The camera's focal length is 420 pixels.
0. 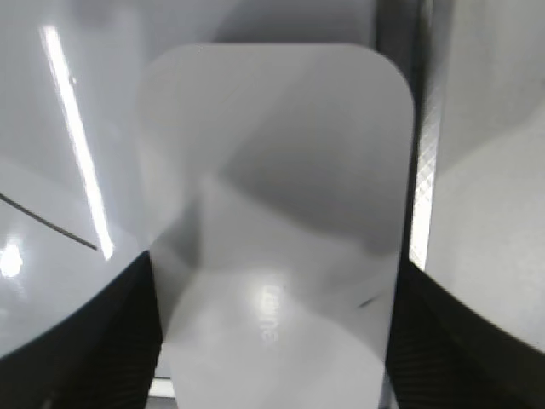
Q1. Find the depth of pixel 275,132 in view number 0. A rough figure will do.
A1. The camera is 0.09m from pixel 275,132 in view number 0.

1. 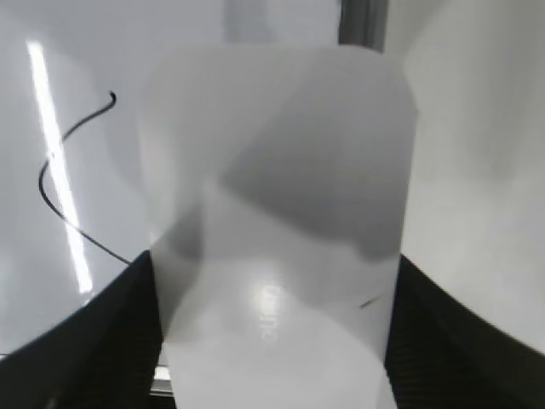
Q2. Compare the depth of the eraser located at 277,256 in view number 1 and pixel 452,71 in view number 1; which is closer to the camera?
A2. Going with the eraser located at 277,256 in view number 1.

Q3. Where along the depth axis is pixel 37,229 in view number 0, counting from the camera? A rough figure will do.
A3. Close to 0.15m.

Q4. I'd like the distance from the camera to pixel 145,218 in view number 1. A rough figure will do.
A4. I'd say 0.21m.

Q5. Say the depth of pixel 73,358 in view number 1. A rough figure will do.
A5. Depth: 0.07m.

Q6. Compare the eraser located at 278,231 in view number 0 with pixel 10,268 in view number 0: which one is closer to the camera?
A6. The eraser located at 278,231 in view number 0, by the look of it.

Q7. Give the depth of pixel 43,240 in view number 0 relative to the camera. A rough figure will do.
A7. Pixel 43,240 in view number 0 sits about 0.15m away.

